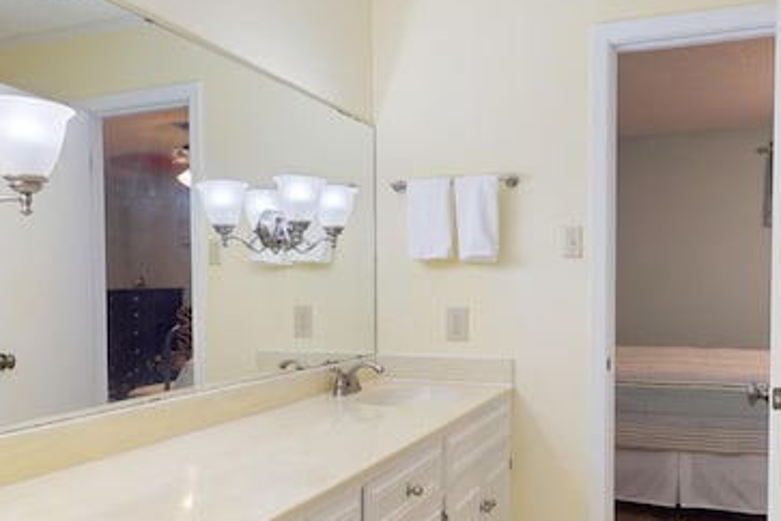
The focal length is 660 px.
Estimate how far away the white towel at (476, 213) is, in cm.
247.3
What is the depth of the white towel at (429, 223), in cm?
256.6
